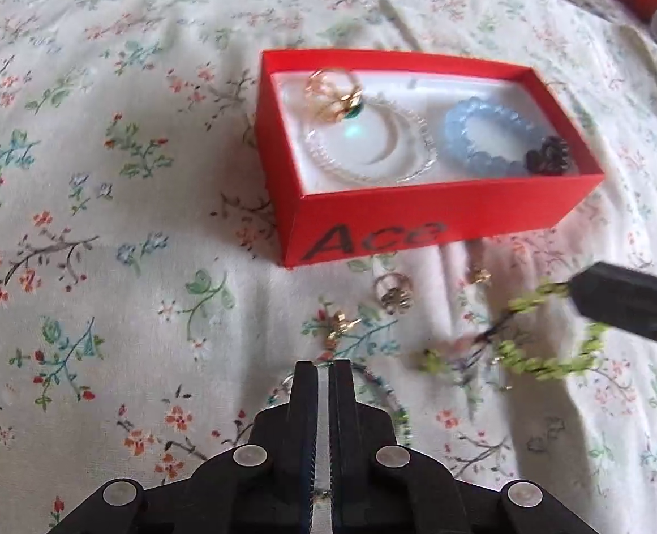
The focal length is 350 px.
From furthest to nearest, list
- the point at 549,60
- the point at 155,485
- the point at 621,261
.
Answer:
the point at 549,60, the point at 621,261, the point at 155,485

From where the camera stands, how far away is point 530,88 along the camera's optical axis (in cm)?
23.5

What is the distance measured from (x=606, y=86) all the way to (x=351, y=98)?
0.45m

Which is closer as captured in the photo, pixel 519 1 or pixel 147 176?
pixel 147 176

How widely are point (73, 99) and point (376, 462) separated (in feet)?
0.82

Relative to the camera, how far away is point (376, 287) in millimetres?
203

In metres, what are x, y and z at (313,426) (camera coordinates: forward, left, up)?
(0.091, 0.003, -0.037)

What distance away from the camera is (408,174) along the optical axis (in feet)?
0.63

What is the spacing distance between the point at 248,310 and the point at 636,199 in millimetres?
334

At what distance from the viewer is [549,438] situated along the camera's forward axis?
17.6 cm

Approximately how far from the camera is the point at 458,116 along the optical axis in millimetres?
211

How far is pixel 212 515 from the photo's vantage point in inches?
2.39

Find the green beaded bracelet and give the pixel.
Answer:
(541, 366)

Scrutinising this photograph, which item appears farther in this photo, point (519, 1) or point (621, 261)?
point (519, 1)

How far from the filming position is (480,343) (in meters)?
0.20

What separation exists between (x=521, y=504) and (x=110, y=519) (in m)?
0.07

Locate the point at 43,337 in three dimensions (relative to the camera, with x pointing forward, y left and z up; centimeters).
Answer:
(14.5, 12.1, -3.1)

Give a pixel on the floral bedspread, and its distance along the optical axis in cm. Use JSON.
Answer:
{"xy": [44, 229], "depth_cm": 16.6}

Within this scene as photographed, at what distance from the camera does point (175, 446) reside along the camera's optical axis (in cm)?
14.5
